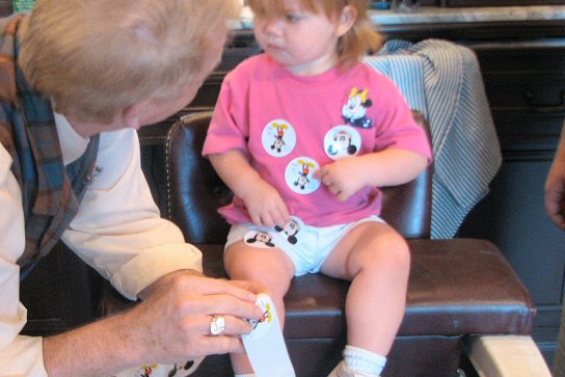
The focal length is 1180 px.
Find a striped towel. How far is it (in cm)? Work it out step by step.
Pixel: (447, 123)
Opposite edges: (426, 39), (472, 208)
Size in the image = sqrt((472 - 426)^2 + (208 - 39)^2) = 175 px
Actual size ≈ 32.3 cm
Depth = focal length * actual size / size in the image = 1180 * 32.3 / 175 = 217.8 cm
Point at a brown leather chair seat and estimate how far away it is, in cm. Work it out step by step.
Pixel: (319, 301)
Opposite edges: (166, 214), (528, 332)
Size in the image = sqrt((528 - 166)^2 + (332 - 214)^2) = 381 px
Actual size ≈ 55.0 cm
Depth = focal length * actual size / size in the image = 1180 * 55.0 / 381 = 170.3 cm
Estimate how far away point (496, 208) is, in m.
2.369
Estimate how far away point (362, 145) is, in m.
1.812
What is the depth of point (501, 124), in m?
2.280
